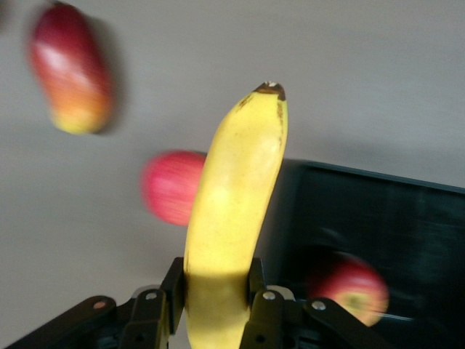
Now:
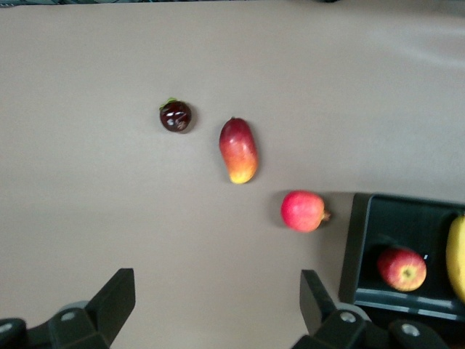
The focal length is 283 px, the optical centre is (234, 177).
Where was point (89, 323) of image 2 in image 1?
on the gripper
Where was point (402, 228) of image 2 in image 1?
[354, 221]
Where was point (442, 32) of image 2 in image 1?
out of view
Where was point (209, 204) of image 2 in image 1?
[38, 168]
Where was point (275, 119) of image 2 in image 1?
[147, 18]
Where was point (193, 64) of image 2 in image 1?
out of view
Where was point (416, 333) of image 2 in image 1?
on the gripper
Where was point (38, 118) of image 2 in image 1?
out of view
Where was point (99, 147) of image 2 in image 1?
out of view
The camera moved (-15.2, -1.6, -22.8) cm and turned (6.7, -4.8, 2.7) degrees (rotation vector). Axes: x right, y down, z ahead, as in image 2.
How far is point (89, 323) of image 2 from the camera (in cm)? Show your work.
Match in image 1: it moves with the camera, so can't triangulate
Depth by eye ≈ 10.0 cm
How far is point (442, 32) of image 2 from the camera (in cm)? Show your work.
Match in image 1: out of view, so can't triangulate
Depth by eye ≈ 51.2 cm
